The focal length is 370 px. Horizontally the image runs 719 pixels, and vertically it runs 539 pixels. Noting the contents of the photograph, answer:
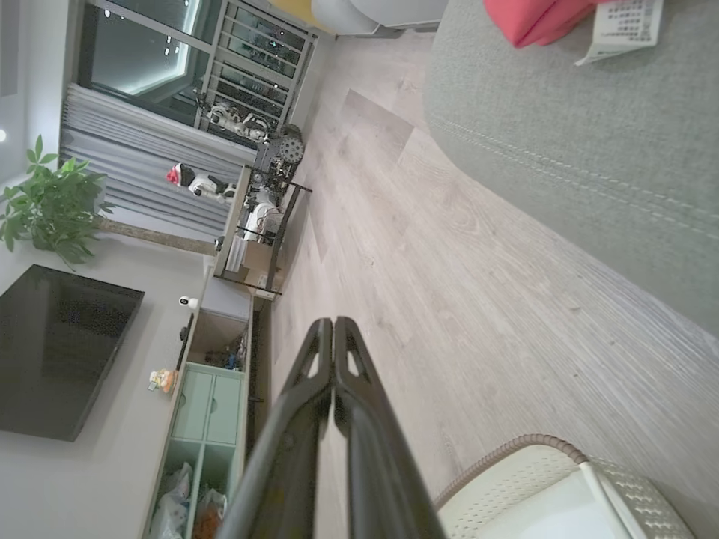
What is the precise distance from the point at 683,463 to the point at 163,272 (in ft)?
10.236

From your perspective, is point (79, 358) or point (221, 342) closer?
point (79, 358)

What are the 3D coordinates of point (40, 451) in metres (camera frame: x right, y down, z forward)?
(-1.450, 0.832, 1.569)

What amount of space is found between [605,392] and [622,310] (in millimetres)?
110

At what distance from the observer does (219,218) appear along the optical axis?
369.7cm

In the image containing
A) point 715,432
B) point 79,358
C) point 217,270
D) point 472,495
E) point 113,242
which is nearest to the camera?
point 715,432

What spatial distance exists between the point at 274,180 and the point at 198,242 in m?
0.963

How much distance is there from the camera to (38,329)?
196.1 centimetres

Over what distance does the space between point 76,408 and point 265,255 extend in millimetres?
1361

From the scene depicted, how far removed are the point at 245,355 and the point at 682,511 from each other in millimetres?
2016

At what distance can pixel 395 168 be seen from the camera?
1310 millimetres

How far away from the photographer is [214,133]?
360.0 cm

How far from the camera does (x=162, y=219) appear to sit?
3.528m

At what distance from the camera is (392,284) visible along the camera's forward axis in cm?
111.9

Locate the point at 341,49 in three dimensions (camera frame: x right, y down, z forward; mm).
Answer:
(-138, -1670, 2832)

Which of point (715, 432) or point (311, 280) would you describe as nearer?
point (715, 432)

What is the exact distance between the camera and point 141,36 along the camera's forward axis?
3.244m

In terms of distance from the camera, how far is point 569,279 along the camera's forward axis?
0.599 metres

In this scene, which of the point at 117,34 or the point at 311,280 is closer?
the point at 311,280

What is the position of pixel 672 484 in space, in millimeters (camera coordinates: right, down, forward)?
(337, 232, 417)

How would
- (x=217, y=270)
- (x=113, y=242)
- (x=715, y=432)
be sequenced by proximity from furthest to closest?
(x=113, y=242), (x=217, y=270), (x=715, y=432)

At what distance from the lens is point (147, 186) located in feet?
11.424

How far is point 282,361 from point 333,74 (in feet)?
7.005
